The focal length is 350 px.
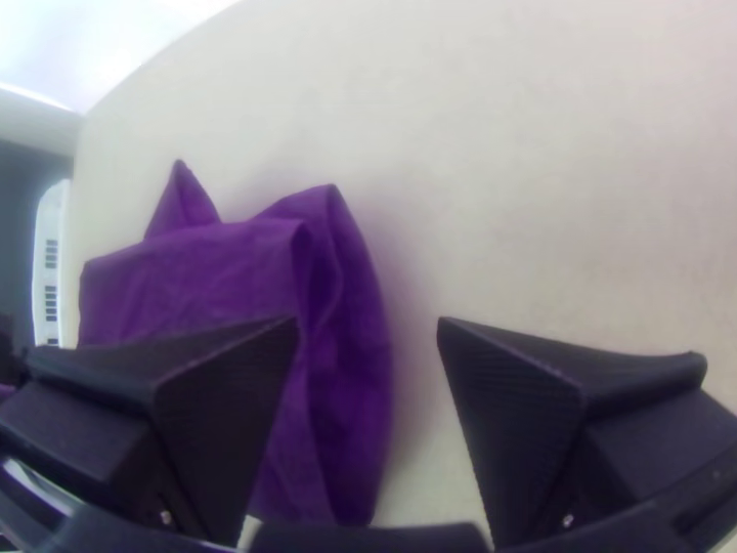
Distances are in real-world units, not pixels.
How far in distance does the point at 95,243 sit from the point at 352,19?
1.387 ft

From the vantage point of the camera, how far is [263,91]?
0.764 ft

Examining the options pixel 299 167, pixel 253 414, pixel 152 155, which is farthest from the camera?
pixel 152 155

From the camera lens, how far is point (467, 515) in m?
0.166

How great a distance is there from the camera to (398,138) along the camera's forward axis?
186 millimetres

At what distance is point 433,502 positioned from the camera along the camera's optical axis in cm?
17.5

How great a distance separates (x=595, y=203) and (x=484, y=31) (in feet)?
0.387

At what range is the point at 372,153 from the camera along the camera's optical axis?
0.632ft

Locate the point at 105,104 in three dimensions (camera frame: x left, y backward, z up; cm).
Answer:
(43.3, -40.2, 26.2)

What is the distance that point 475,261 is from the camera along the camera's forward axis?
0.552ft

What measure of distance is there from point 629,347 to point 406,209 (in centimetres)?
13.7

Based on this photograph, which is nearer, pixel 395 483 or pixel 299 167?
pixel 395 483

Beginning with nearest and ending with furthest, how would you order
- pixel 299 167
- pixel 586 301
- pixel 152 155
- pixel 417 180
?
pixel 586 301 < pixel 417 180 < pixel 299 167 < pixel 152 155

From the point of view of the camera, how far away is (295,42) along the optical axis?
0.726 ft

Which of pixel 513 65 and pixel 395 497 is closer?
pixel 513 65

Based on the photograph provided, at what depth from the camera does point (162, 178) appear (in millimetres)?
292

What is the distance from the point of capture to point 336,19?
0.206m

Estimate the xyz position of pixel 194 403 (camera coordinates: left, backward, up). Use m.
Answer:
(0.030, -0.053, -0.023)

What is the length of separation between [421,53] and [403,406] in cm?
20.4

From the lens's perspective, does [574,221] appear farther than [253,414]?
Yes

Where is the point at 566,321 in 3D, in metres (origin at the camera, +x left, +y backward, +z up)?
(-0.094, -0.149, -0.024)

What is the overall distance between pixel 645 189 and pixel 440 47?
0.141 m

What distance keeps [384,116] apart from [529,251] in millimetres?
112
